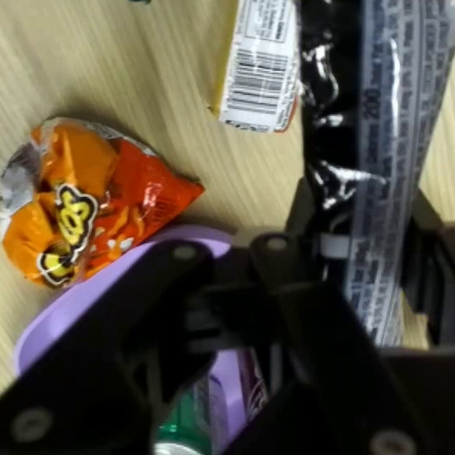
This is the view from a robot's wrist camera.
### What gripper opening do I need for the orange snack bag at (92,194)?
approx. 87 mm

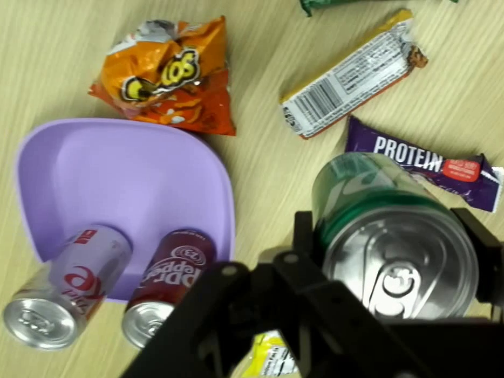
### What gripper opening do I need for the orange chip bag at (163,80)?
approx. 75 mm

